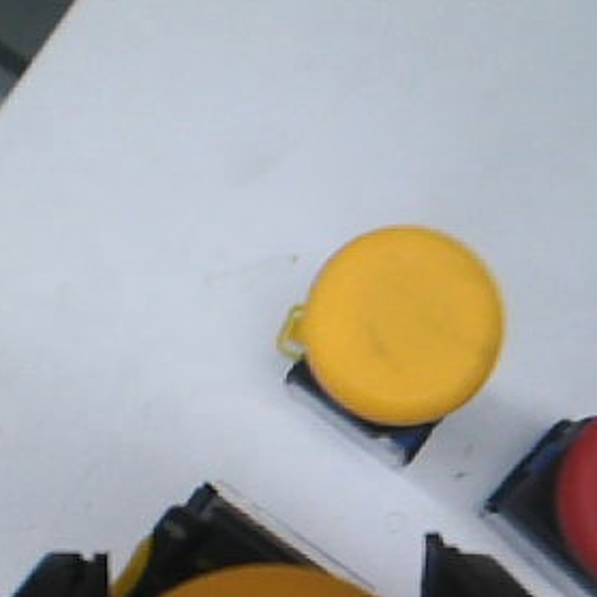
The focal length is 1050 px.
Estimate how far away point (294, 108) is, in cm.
28.4
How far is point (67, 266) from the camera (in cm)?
27.8
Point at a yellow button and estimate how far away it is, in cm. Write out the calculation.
Position in the image: (399, 332)
Opposite edges: (332, 396), (474, 254)
Size in pixels = √((474 - 332)² + (396 - 254)²) = 201 px
True size ≈ 3.8 cm
Distance from the camera = focal length × true size / size in pixels = 1050 × 3.8 / 201 = 19.9 cm
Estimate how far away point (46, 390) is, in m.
0.273
